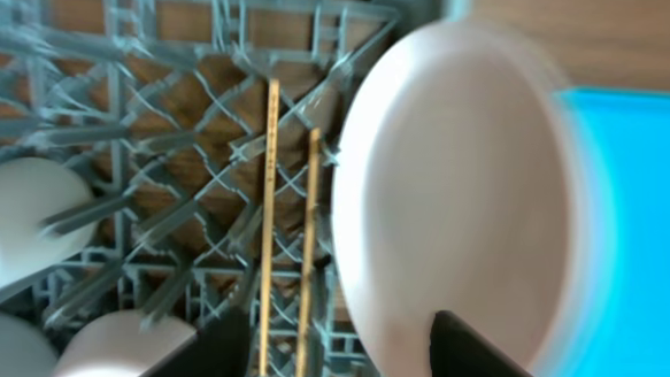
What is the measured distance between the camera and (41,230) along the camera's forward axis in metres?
0.22

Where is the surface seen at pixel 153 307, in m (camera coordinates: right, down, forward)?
(-0.131, 0.086, 0.270)

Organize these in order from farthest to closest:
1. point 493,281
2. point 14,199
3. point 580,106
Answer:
point 580,106 → point 14,199 → point 493,281

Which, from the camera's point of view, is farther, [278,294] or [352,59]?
[278,294]

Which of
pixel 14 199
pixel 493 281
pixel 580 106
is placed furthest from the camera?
pixel 580 106

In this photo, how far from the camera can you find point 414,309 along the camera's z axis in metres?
0.22

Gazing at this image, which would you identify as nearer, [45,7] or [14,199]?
[14,199]

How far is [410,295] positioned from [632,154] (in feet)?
0.82

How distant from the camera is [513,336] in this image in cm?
14.8

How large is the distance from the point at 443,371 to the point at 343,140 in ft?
0.59

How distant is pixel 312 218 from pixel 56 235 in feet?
0.53

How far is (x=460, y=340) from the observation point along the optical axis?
74 millimetres

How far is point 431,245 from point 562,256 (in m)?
0.09

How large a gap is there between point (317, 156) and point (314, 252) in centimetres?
7.6

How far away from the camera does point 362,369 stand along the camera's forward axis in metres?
0.32

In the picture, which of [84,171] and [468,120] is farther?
[84,171]

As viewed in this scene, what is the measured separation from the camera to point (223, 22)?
0.865 feet

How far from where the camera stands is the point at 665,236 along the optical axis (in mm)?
332

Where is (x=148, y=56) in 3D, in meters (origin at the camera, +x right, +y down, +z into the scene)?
(-0.132, -0.094, 0.267)

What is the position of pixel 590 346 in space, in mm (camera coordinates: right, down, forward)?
(246, 152, 350)

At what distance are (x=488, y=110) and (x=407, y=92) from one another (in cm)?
5.4

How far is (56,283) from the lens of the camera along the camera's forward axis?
0.964 ft

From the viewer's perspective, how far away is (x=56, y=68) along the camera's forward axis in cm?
26.5
